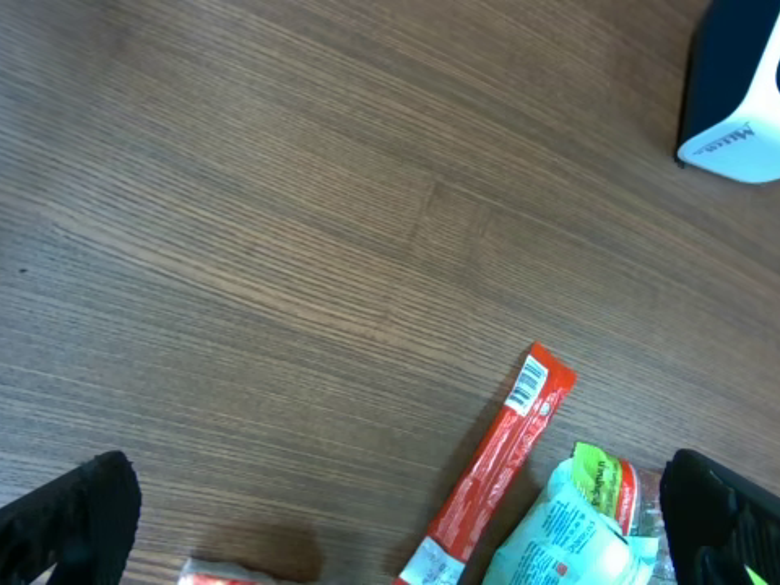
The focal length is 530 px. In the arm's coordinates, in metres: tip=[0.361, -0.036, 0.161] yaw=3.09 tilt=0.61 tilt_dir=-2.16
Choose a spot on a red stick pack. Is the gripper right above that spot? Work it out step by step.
Red stick pack: at (543, 384)
Where the gripper would land: (279, 381)
Gap right in the image: about 0.150 m
Gap up in the image: about -0.005 m
Image right, in the arm's axes = (cos(yaw), sin(yaw)) = (cos(3.09), sin(3.09)) = (-0.999, 0.052)
Image up, in the arm's axes = (-sin(yaw), cos(yaw)) = (-0.052, -0.999)
Move = gap right * image right + gap up * image up = 0.150 * (-0.999, 0.052) + (-0.005) * (-0.052, -0.999) = (-0.150, 0.013) m
Goal = tip + move = (0.361, -0.036) + (-0.150, 0.013) = (0.211, -0.023) m
Length of the move = sqrt((-0.150)^2 + 0.013^2) = 0.151 m
Lined up (within 0.02 m)? 0.151 >= 0.02, so no
